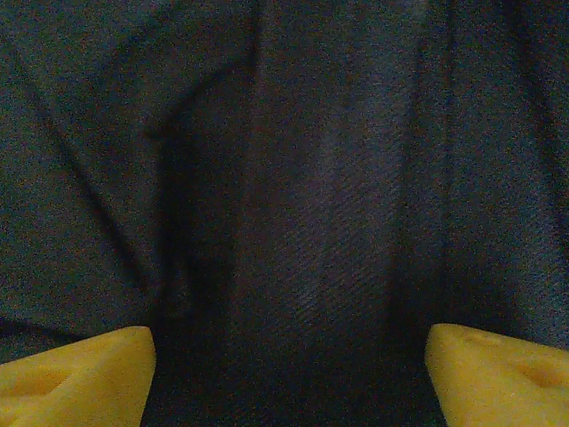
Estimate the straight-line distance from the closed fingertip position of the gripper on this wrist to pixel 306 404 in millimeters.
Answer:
18

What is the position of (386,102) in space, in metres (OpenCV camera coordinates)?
(0.029, -0.032, 0.100)

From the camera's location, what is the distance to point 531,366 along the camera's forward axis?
0.233 ft

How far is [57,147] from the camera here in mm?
115

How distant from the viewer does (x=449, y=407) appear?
0.086 meters

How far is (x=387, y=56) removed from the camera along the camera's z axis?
0.102 meters

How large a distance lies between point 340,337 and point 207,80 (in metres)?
0.090

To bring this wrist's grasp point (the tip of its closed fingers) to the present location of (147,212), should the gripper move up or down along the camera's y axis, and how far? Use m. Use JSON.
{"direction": "up", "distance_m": 0.035}

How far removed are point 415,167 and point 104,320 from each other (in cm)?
10.6

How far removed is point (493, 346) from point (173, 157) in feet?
0.337

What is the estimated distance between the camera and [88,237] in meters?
0.111

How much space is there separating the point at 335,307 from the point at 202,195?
55 millimetres

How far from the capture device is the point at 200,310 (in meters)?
0.107

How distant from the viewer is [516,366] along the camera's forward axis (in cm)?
7.0

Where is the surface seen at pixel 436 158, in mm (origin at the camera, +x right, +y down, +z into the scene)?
(45, -16, 103)

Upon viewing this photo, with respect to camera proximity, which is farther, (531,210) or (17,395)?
(531,210)

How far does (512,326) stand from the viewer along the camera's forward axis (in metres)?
0.097

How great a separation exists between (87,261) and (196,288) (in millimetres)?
36

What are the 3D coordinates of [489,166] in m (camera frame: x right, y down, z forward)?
(0.060, -0.014, 0.102)

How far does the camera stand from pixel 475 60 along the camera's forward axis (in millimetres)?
105

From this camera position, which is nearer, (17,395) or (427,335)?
(17,395)

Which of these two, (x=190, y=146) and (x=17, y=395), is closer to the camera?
(x=17, y=395)

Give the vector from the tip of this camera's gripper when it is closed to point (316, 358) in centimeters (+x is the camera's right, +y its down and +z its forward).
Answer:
(0.6, 0.5, 0.0)

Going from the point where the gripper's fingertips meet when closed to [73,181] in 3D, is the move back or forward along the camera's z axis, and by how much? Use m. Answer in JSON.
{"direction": "forward", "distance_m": 0.019}

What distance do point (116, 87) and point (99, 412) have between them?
0.098m
